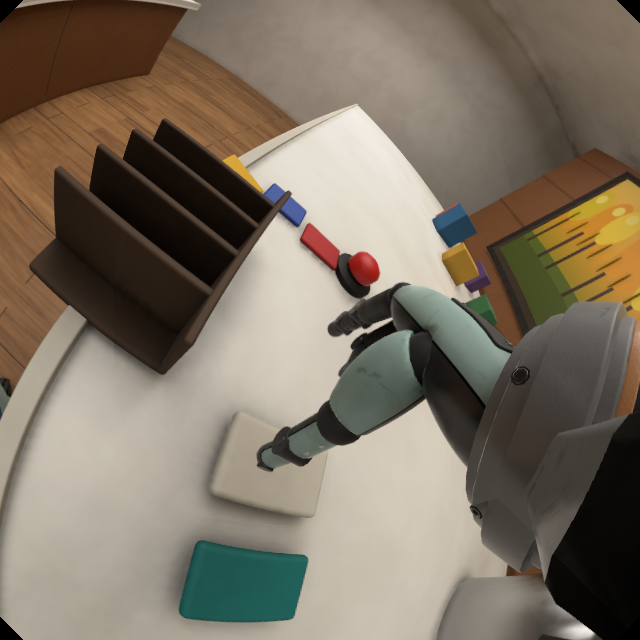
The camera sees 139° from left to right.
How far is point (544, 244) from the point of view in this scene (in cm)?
144.3

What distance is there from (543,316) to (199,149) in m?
1.853

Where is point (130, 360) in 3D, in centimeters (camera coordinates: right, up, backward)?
(-13.7, -2.9, -15.4)

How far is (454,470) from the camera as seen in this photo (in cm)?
44.1

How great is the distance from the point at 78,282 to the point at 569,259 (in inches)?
88.00

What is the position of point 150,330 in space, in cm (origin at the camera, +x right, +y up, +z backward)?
(-12.3, -0.8, -16.3)

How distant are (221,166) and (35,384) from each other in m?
0.212

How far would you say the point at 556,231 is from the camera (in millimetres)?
1384

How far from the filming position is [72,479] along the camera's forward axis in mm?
91

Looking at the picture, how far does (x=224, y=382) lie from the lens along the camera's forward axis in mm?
204

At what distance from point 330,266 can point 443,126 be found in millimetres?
3853

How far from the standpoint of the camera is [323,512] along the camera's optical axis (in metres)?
0.212

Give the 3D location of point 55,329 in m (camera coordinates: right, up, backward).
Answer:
(-0.175, -0.006, -0.111)

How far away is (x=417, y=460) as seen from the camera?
35.7 centimetres

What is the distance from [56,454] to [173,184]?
0.208 m

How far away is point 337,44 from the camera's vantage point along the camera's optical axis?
2.059 metres

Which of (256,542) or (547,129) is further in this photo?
(547,129)

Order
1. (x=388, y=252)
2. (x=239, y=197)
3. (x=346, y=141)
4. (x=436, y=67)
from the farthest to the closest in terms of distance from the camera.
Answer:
1. (x=436, y=67)
2. (x=346, y=141)
3. (x=388, y=252)
4. (x=239, y=197)

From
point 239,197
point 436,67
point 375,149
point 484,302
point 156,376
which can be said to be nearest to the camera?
point 156,376

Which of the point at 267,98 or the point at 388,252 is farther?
the point at 267,98

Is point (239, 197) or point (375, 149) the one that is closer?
point (239, 197)

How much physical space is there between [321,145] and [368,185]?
193 millimetres

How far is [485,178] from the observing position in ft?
9.945
